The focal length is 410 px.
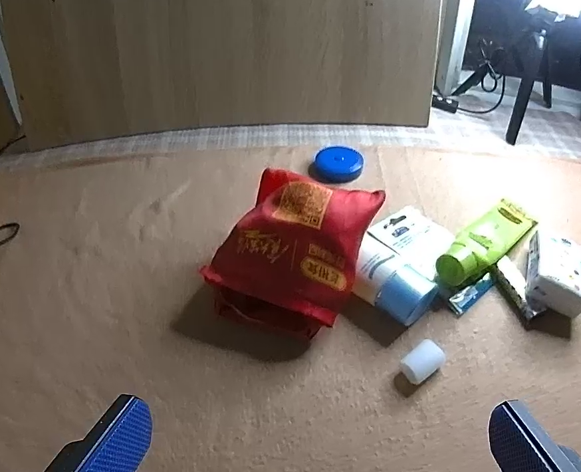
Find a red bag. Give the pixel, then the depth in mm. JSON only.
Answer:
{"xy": [292, 250], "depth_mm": 273}

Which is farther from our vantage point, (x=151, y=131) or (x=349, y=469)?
(x=151, y=131)

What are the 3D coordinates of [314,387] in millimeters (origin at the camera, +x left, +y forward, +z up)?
(-15, 260, -100)

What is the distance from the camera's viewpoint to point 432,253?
32.9cm

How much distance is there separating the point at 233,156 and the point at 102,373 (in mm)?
269

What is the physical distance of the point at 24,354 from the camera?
281mm

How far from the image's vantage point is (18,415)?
243 millimetres

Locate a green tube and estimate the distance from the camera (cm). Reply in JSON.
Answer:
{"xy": [486, 240], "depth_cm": 32.0}

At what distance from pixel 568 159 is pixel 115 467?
570 millimetres

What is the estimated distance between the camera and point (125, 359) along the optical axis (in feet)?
0.913

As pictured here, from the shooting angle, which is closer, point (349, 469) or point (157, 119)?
point (349, 469)

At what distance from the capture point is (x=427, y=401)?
24.7 centimetres

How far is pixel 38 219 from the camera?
39.5cm

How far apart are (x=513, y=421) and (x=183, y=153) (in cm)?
43.8

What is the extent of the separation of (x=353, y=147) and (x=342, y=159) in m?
0.043

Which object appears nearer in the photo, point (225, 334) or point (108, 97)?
point (225, 334)

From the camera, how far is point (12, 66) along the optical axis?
0.434 metres

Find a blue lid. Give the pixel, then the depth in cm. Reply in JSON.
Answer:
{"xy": [338, 162], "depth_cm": 41.0}

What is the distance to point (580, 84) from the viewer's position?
55.1 cm

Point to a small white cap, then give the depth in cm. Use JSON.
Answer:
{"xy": [421, 359], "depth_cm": 25.6}

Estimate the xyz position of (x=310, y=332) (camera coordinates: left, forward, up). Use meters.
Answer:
(-0.014, 0.273, -0.066)
